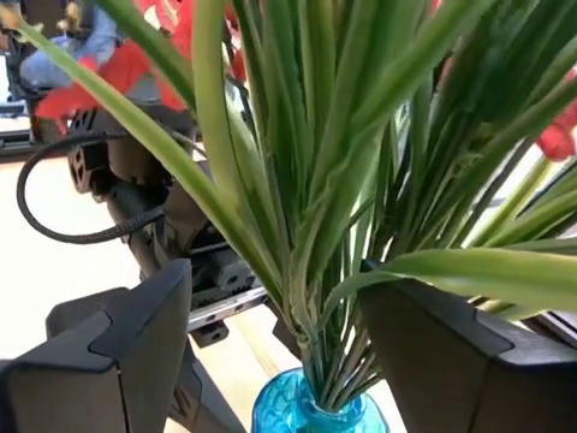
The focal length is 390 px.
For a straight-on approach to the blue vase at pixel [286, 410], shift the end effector 0.01 m right and 0.09 m down.
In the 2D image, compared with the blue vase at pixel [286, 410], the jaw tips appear higher.
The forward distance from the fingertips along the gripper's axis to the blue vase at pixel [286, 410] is 0.04 m.
